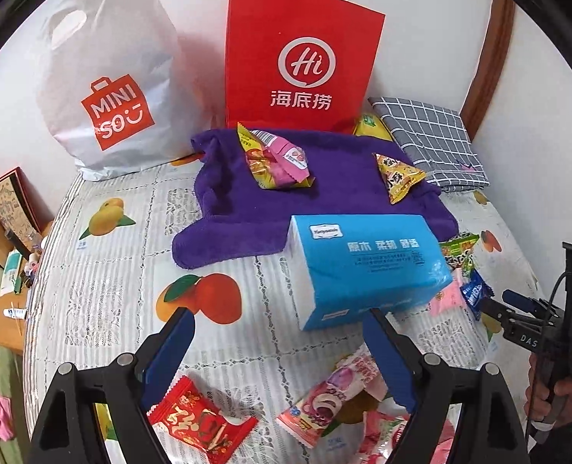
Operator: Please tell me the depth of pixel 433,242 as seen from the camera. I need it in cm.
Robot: Looks like 21.0 centimeters.
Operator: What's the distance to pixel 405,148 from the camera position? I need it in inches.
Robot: About 14.9 inches from the camera.
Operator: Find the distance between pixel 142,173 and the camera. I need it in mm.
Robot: Roughly 304 millimeters.
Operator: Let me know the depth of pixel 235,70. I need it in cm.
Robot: About 26.7 centimeters.
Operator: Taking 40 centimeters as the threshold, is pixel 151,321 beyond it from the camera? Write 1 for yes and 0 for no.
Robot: 0
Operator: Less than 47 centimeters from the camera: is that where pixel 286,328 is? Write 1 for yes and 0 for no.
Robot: 1
